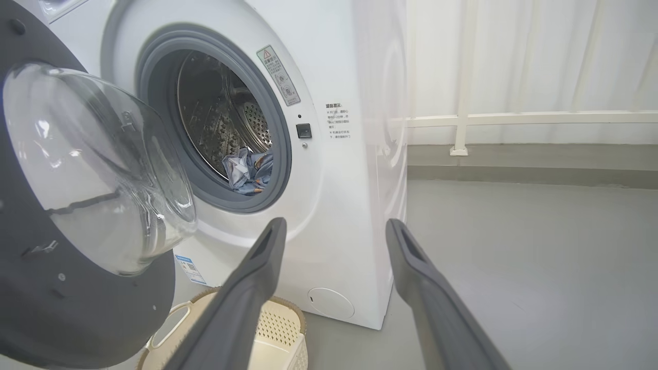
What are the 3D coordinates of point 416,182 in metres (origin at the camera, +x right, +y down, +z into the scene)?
(0.406, -0.105, 1.144)

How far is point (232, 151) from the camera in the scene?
80.8cm

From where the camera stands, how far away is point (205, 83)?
690 millimetres

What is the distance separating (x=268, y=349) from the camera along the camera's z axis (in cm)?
58.2

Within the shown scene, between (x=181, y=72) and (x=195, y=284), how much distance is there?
0.619 m

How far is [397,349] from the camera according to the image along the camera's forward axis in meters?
0.536

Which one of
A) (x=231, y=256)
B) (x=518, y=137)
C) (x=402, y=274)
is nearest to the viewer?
(x=402, y=274)

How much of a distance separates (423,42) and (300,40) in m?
0.970

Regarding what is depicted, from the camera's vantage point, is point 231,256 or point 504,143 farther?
point 504,143

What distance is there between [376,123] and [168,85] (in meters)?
0.420

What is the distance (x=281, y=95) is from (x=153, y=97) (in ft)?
0.955

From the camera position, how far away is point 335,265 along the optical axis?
48.5cm

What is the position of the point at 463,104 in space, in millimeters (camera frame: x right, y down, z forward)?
(580, -432, 1054)

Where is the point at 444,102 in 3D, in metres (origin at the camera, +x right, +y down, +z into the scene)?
(0.523, -0.460, 1.108)

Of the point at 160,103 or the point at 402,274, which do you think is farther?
the point at 160,103

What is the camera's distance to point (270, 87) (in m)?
0.362

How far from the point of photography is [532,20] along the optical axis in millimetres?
858

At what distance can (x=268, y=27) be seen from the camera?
0.316 metres

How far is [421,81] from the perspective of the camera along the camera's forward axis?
1.099 m

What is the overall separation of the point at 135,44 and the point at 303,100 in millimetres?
318

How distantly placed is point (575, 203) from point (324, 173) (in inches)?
38.78

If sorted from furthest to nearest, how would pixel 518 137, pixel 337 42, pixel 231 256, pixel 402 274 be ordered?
1. pixel 518 137
2. pixel 231 256
3. pixel 337 42
4. pixel 402 274

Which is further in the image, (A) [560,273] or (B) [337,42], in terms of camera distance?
(A) [560,273]
